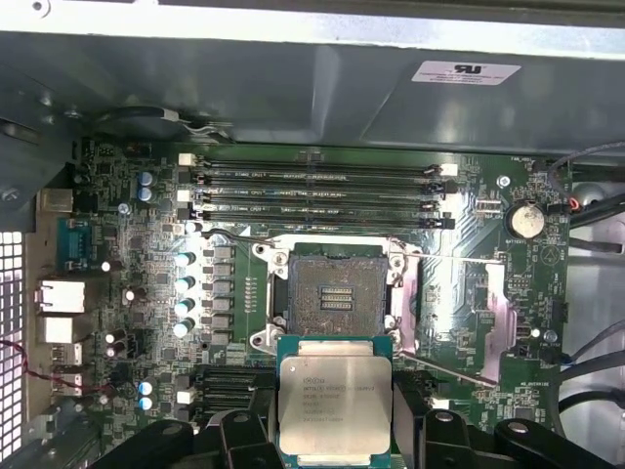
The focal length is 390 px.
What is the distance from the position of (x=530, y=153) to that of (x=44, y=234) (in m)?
0.286

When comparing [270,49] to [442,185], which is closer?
[270,49]

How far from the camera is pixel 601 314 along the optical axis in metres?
0.255

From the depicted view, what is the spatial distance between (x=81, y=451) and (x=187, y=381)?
7.5 centimetres

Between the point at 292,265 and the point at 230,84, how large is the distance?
4.55 inches

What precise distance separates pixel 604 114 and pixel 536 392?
17.2cm

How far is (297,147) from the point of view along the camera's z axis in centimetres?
23.2

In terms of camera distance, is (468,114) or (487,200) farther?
(487,200)

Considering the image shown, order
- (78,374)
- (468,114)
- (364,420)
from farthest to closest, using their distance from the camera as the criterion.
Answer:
(78,374) > (468,114) > (364,420)

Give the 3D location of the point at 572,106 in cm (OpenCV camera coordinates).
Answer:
(10.3, -5.2, 15.1)

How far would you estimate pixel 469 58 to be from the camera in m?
0.113

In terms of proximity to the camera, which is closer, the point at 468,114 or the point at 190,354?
the point at 468,114

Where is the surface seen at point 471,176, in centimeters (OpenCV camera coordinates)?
(9.8, -3.9, 23.7)

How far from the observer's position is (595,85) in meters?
0.129

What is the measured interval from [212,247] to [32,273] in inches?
3.70

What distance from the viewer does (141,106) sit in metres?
0.177

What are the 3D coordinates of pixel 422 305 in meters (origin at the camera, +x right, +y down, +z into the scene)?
(0.068, 0.041, 0.239)

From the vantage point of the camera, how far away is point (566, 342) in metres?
0.254

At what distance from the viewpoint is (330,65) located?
4.81 inches

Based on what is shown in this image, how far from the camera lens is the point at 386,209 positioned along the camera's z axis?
0.768 ft

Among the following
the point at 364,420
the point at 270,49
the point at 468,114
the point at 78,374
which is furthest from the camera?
the point at 78,374

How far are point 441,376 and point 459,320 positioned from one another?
0.037 m

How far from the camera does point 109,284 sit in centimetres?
23.4
